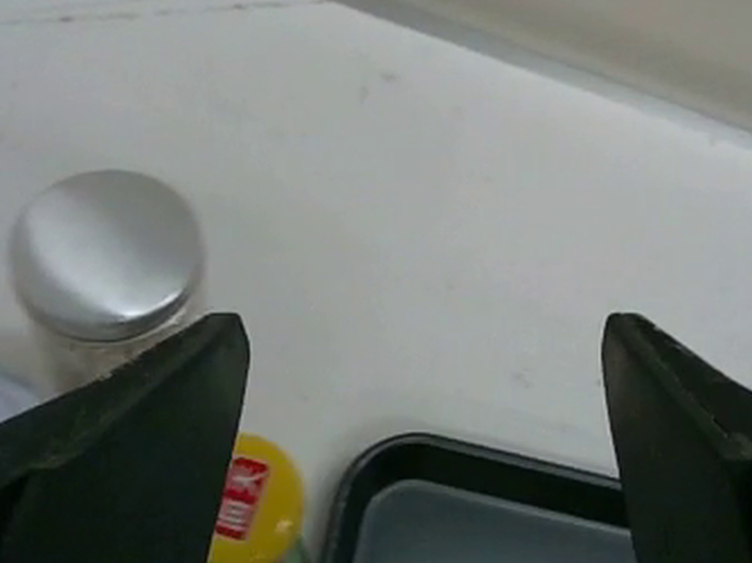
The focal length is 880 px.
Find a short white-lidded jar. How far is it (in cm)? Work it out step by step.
Pixel: (109, 248)
Edges: (23, 304), (198, 226)
Size in the image = sqrt((198 - 23)**2 + (304 - 226)**2) = 192 px
True size ~ 5.6 cm
Distance from the camera = focal length * true size / size in the image = 880 * 5.6 / 192 = 25.7 cm
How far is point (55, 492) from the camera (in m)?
0.082
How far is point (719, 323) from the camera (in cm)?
49.4
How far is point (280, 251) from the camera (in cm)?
45.7
